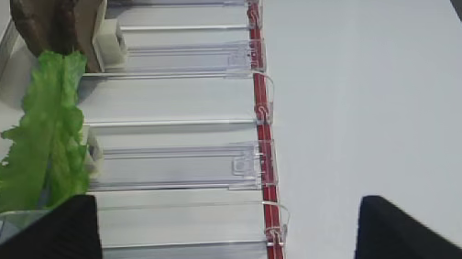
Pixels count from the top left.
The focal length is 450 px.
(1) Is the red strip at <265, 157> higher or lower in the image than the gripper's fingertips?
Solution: Higher
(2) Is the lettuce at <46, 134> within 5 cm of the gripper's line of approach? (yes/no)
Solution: No
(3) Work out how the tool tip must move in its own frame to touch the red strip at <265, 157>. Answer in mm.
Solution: 28 mm right, then 81 mm down, then 205 mm forward
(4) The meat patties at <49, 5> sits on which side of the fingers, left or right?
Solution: Left
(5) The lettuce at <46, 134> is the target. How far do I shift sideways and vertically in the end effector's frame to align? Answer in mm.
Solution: 106 mm left, then 33 mm down
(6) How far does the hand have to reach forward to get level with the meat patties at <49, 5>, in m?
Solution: Approximately 0.251 m
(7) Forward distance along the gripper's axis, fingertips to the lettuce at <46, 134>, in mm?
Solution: Approximately 137 mm
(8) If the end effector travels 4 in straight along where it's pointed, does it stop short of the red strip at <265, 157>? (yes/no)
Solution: Yes
